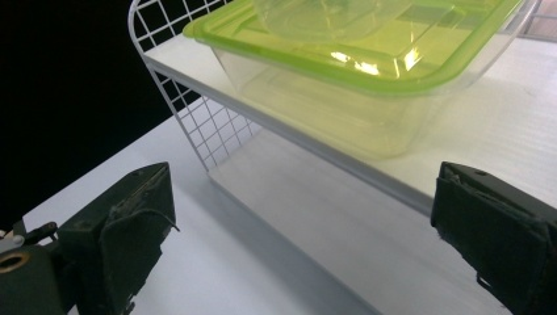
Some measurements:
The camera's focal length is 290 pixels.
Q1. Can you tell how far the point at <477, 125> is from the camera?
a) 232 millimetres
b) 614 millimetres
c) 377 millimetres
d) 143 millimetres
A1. d) 143 millimetres

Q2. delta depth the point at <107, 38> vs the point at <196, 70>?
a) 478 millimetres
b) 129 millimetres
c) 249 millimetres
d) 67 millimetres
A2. a) 478 millimetres

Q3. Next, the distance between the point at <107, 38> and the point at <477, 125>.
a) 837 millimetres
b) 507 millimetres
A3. a) 837 millimetres

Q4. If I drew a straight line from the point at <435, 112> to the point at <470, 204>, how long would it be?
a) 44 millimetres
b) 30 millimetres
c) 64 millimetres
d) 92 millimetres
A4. d) 92 millimetres

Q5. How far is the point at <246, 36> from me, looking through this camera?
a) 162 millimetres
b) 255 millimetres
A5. a) 162 millimetres

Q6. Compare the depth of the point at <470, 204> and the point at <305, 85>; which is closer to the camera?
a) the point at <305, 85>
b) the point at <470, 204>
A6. b) the point at <470, 204>

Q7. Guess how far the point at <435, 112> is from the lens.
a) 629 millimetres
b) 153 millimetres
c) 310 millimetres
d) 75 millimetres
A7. b) 153 millimetres

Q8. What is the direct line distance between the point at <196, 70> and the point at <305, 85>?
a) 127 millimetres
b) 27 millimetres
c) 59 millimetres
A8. a) 127 millimetres

